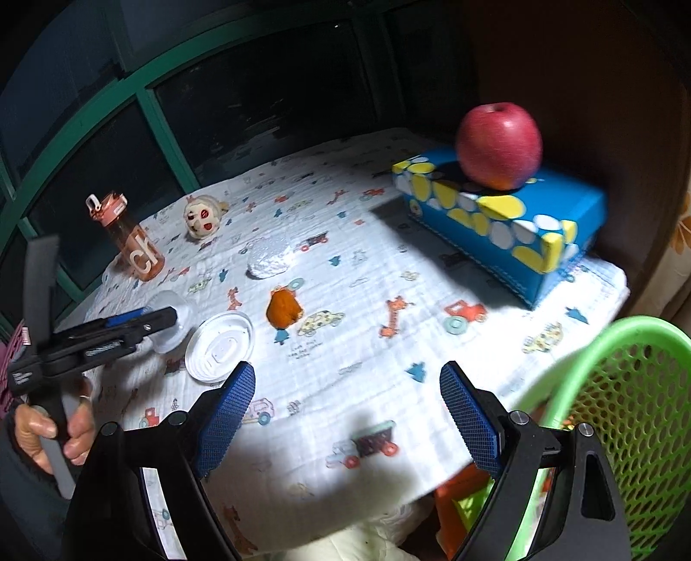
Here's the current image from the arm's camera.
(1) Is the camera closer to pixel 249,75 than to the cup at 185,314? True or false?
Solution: False
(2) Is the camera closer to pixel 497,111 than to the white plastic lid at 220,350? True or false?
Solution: True
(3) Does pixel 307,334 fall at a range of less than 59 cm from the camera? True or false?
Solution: True
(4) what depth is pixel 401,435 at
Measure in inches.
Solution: Close to 6.9 in.
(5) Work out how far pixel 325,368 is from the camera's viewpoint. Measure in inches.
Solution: 9.3 in from the camera.
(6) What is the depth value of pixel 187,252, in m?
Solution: The depth is 0.490 m.
